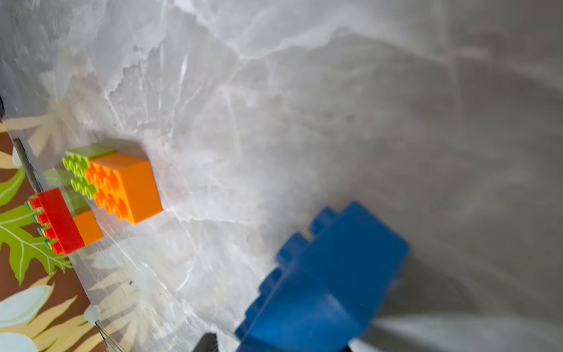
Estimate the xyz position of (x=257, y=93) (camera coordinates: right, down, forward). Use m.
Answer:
(-0.008, -0.025, 0.091)

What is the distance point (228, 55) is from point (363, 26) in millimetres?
47

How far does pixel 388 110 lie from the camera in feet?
0.225

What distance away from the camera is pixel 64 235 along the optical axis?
0.848 ft

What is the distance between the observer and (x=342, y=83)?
0.073 meters

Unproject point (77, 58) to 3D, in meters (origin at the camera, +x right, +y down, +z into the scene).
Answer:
(-0.136, -0.072, 0.174)

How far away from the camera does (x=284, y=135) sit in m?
0.090

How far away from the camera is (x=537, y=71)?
0.052 m

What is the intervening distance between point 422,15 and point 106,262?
0.385 metres

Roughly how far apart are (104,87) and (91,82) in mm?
19

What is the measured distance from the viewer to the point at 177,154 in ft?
0.441

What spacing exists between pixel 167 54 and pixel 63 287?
0.719 meters

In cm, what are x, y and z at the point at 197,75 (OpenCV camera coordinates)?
(-3.4, -3.7, 10.7)

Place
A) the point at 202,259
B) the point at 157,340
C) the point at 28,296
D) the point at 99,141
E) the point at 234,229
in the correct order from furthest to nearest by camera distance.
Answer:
the point at 28,296, the point at 157,340, the point at 99,141, the point at 202,259, the point at 234,229

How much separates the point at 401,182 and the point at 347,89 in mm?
26

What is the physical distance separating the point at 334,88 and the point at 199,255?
0.398 feet

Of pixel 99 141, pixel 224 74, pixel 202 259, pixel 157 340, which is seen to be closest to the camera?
pixel 224 74

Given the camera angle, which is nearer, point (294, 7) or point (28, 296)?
point (294, 7)

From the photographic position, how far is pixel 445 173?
0.214ft

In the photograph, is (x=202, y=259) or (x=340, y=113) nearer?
(x=340, y=113)

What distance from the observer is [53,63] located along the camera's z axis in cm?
20.6

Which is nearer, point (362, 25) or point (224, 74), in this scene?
point (362, 25)

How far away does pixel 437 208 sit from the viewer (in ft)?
0.225
